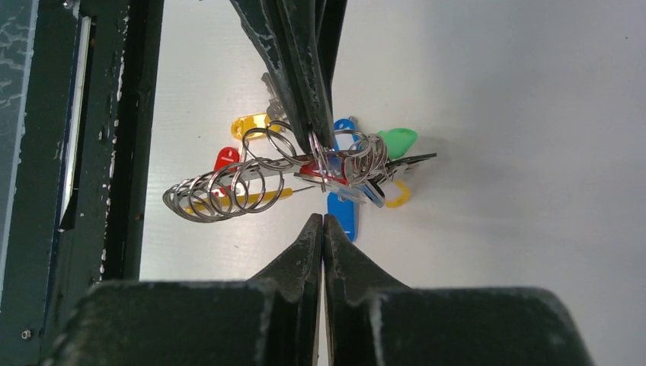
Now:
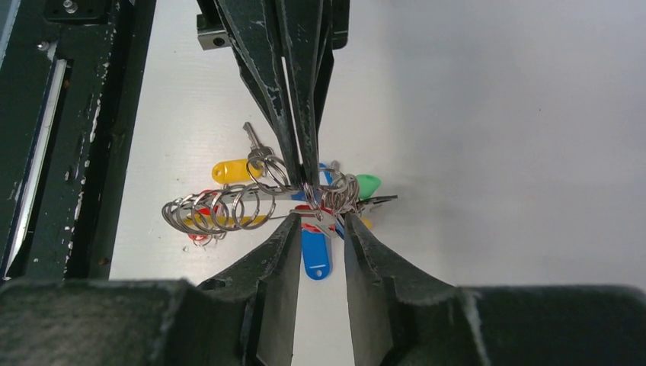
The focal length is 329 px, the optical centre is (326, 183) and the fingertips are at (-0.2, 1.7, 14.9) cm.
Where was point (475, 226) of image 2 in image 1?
[530, 188]
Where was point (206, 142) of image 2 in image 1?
[226, 97]
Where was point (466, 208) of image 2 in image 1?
[520, 166]
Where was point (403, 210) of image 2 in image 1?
[445, 169]
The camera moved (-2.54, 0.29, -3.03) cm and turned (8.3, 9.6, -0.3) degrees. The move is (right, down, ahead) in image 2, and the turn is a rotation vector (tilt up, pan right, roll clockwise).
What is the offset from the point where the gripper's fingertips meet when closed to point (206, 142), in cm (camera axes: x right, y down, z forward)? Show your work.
Same point in image 1: (226, 97)
Lens distortion: small
Without the rotation = (226, 97) rotated by (-8.3, -9.6, 0.3) degrees = (166, 142)
Shift in x = 166 - 206 = -40 px
Pixels from centre = 166 - 326 = -160 px
Depth = (focal length × move right - pixels from centre × move ahead) / shift = (329 × (-2.54) - (-160) × (-3.03)) / (-40) = (-835.66 - 484.8) / (-40) = -1320.46 / (-40) = 33.0 cm
Right of the camera = (x - centre x) × depth / focal length = (206 - 326) × 33.0 / 329 = -12.0 cm
Down from the camera = (y - centre y) × depth / focal length = (142 - 183) × 33.0 / 329 = -4.1 cm
From the fingertips = (right, down, depth) - fingertips = (-12.0, -4.1, 33.0) - (-0.2, 1.7, 14.9) = (-11.8, -5.8, 18.1) cm
If I closed now, would that point be between the fingertips? no
